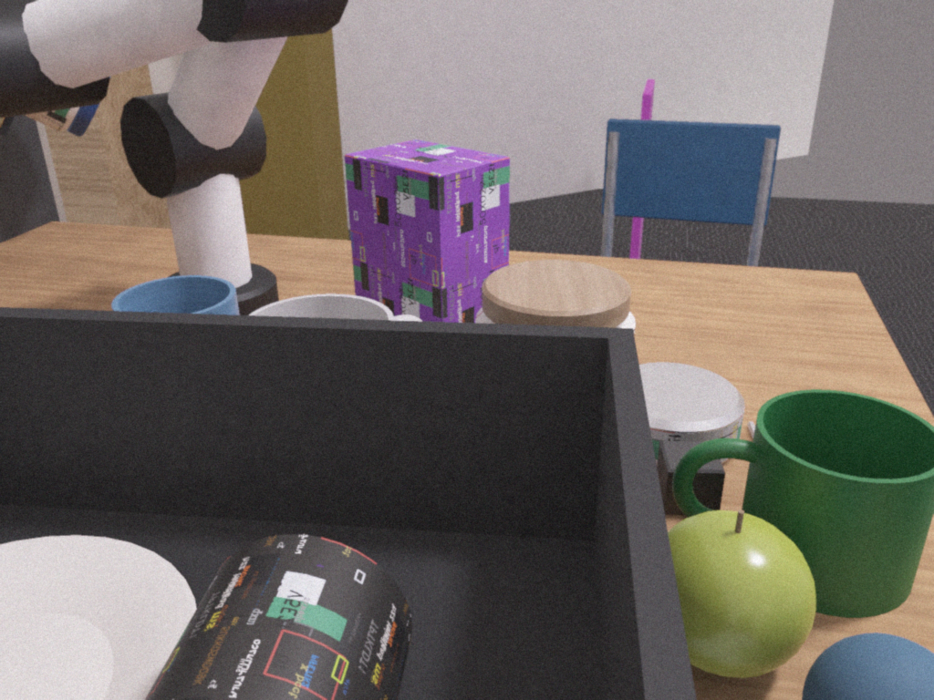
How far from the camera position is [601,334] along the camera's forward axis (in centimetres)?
37.7

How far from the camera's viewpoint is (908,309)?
121.51 inches

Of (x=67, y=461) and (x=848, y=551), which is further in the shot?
(x=67, y=461)

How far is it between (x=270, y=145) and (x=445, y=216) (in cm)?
284.0

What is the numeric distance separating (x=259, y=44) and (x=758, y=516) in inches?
16.56

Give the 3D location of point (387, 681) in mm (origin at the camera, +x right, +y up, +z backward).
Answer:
(-27, -114, -279)

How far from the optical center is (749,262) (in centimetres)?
211.4

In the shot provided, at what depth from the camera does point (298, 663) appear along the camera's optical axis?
0.253 metres

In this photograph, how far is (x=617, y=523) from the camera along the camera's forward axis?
28.8 centimetres

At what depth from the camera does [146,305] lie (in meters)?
0.479

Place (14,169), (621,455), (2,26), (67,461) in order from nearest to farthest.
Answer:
(621,455), (67,461), (2,26), (14,169)

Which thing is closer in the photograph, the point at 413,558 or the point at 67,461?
the point at 413,558

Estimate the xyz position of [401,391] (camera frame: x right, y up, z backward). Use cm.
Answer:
(-3.2, -2.0, -39.7)

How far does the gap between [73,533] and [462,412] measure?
0.223m

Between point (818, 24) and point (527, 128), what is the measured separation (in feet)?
7.130

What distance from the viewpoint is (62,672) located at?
1.132ft

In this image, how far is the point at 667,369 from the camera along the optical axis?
52.9 centimetres
